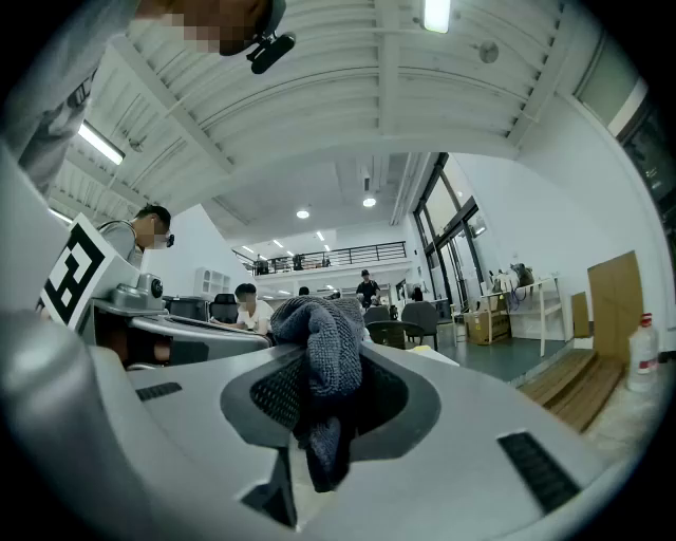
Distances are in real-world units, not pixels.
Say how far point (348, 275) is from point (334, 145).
5.32 meters
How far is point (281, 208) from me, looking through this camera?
6.17 meters
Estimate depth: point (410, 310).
1.79 meters
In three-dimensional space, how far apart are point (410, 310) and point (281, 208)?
6.14 meters
